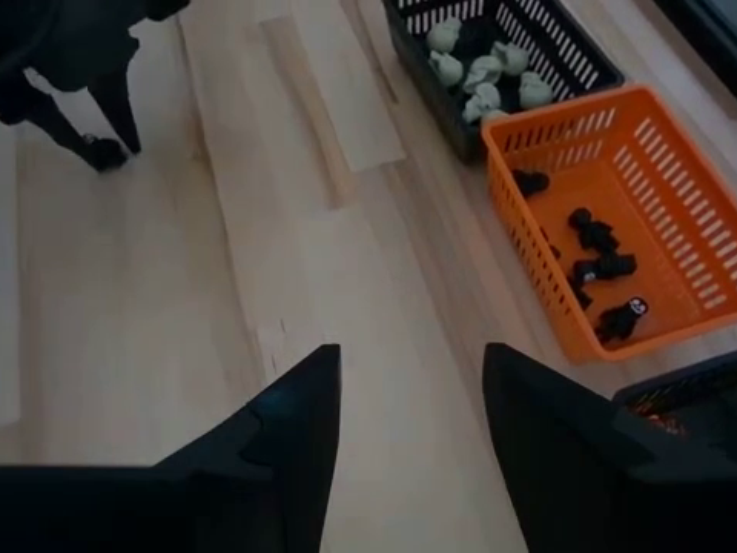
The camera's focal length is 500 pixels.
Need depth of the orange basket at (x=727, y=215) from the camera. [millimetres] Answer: 275
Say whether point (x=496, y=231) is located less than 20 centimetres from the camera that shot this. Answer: no
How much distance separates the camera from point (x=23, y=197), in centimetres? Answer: 35.0
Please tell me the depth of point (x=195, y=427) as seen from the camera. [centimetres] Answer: 27.9
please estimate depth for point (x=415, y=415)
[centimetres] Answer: 28.1
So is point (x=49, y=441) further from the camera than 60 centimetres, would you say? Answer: no
